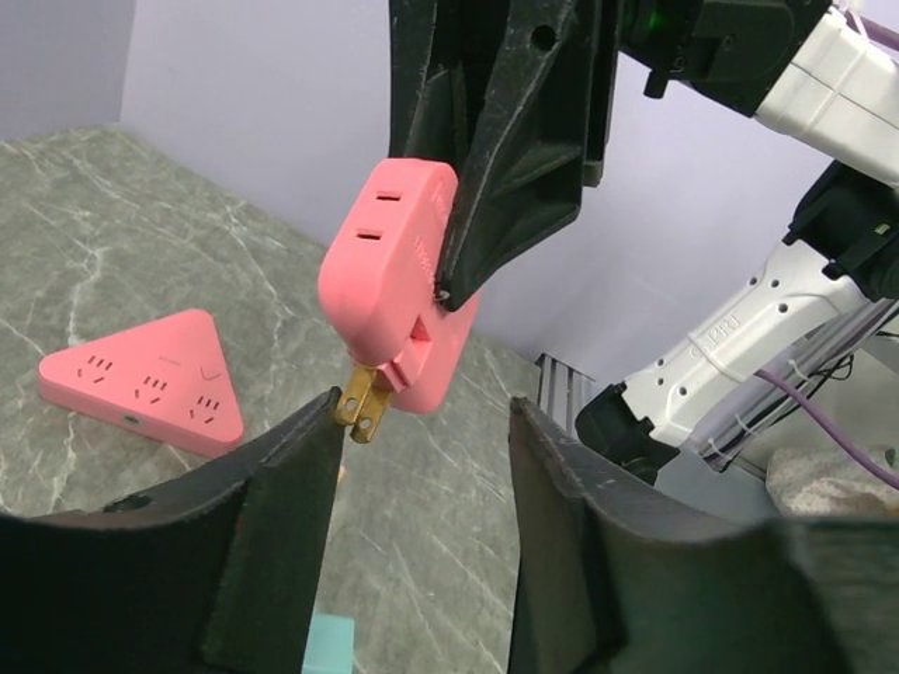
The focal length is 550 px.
<question>Imagine arms parked at each side of the frame. Which arm, right or left, would need to stretch more to reach the triangular block seen at (155, 379)? Format: JSON</question>
<answer>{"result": "right"}</answer>
<question>Does a tool sliding straight from the triangular block seen at (155, 379) to the pale pink power strip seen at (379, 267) move toward the image's left edge? Format: JSON</question>
<answer>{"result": "no"}</answer>
<question>In a coordinate system for this image where y increases upward, would the pale pink power strip get a lower y value than the triangular block seen at (155, 379)? Format: JSON</question>
<answer>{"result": "no"}</answer>
<question>Is it correct to say that the triangular block seen at (155, 379) sits farther from the camera than the pale pink power strip? Format: JSON</question>
<answer>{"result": "yes"}</answer>
